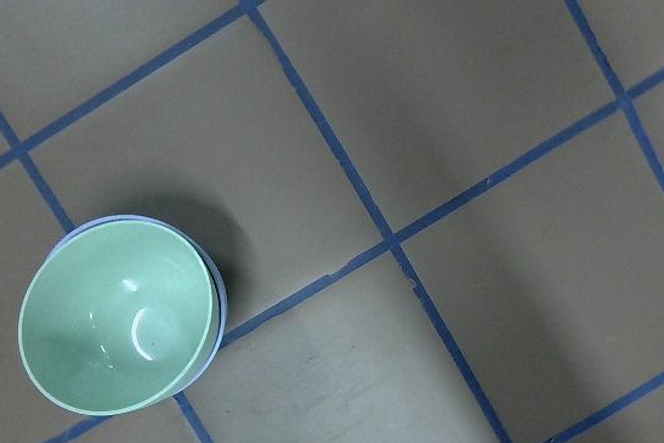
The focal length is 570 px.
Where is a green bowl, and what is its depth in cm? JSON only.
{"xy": [114, 322], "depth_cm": 47.4}
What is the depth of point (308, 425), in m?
0.526
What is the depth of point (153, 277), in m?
0.474
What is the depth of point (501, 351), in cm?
52.1
